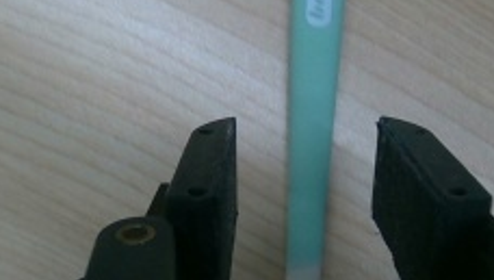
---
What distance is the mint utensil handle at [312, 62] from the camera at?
131 millimetres
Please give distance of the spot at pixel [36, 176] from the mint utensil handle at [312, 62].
84 millimetres
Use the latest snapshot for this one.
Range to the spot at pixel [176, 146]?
135 millimetres
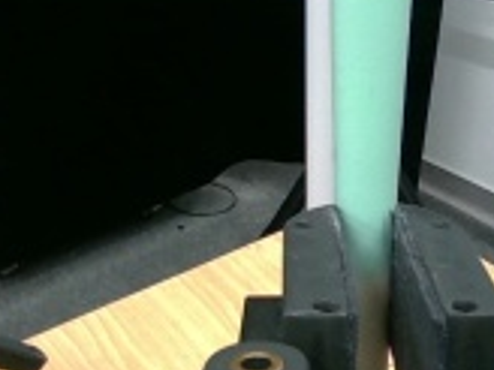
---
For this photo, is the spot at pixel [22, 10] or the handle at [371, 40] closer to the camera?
the handle at [371, 40]
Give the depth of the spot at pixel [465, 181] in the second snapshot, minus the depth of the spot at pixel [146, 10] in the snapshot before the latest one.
1736 millimetres
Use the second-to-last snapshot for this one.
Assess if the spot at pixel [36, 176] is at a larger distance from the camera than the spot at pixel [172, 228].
yes
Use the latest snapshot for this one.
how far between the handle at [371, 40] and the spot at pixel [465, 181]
1893 millimetres
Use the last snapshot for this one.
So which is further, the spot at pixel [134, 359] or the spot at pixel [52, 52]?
the spot at pixel [52, 52]
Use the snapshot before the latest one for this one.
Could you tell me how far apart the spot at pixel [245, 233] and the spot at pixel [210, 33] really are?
58 millimetres
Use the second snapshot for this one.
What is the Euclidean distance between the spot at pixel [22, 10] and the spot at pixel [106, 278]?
650 millimetres
